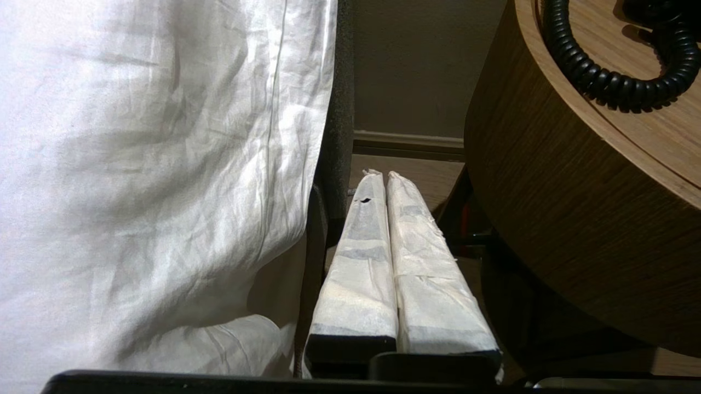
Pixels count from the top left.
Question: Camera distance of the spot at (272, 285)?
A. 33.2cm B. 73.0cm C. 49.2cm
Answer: A

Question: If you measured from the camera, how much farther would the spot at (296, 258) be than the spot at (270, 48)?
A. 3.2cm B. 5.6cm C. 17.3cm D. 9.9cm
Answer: C

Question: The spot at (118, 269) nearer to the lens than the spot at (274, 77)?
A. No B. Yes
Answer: B

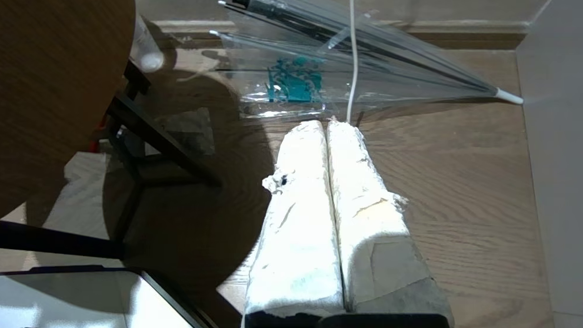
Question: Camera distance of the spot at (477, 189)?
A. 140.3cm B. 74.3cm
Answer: B

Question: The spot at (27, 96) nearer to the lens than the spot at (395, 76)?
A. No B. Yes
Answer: B

